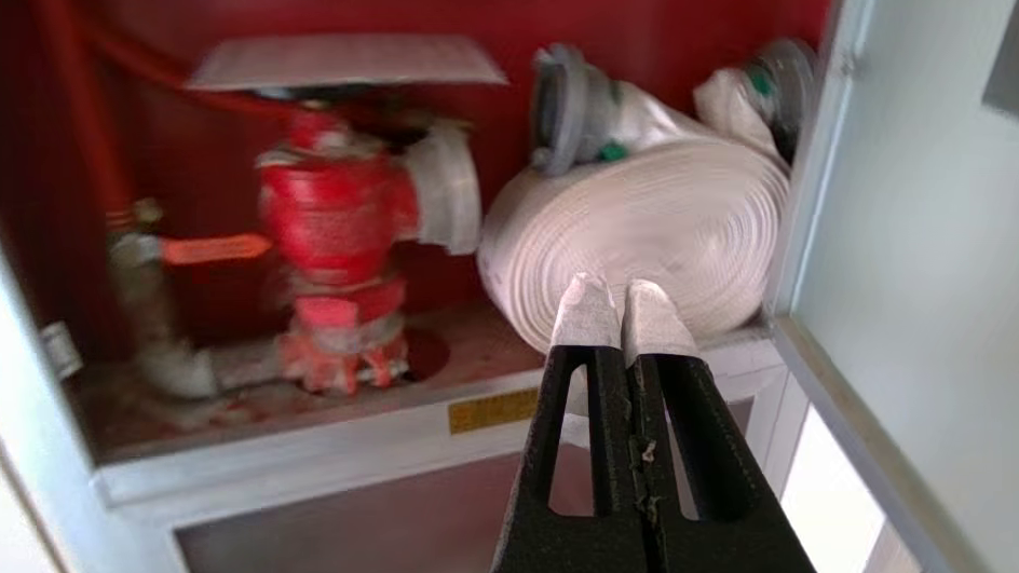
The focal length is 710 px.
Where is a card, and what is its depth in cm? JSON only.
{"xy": [345, 60], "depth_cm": 49.0}
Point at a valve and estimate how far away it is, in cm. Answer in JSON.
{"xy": [338, 219], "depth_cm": 52.9}
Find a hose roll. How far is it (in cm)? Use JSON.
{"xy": [641, 230], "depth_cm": 63.7}
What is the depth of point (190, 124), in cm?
57.5
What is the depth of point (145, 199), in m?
0.59
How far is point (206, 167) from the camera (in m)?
0.60
